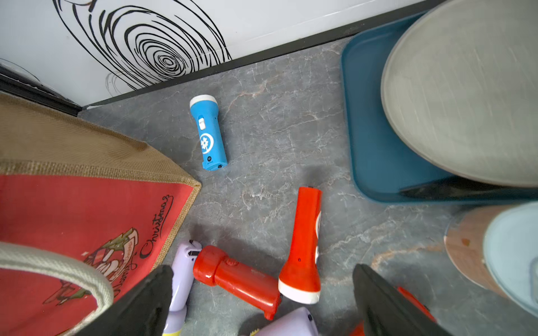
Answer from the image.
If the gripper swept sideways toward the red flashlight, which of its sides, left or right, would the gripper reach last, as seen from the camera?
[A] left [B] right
B

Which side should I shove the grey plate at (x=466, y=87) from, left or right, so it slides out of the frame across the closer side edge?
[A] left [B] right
A

